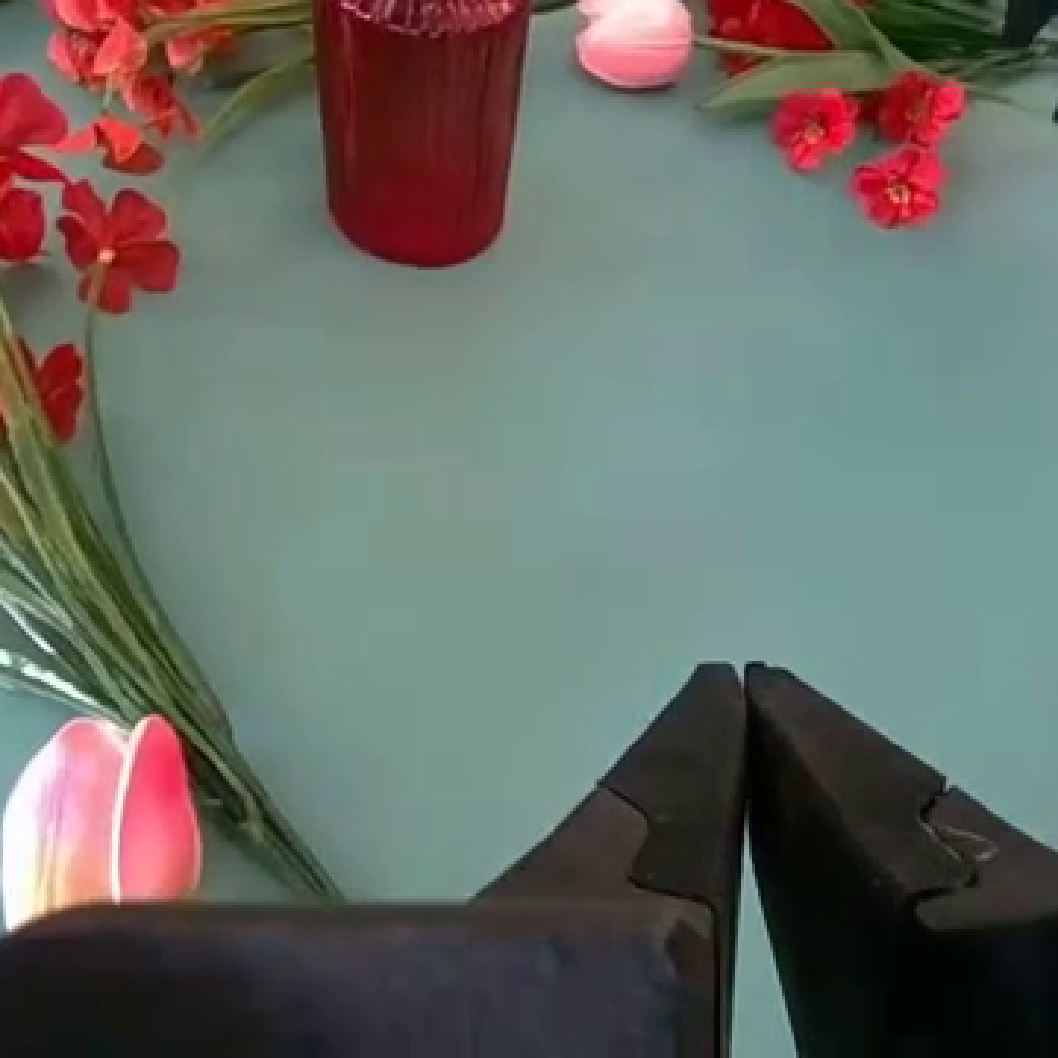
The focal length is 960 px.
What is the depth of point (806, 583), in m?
0.288
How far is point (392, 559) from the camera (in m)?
0.261
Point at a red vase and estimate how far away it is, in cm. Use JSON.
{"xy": [421, 57], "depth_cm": 25.2}
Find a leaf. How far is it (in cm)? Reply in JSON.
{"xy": [850, 72], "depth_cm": 39.2}
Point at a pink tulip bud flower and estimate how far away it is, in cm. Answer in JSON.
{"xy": [101, 836], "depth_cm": 18.6}
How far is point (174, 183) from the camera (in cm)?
30.5
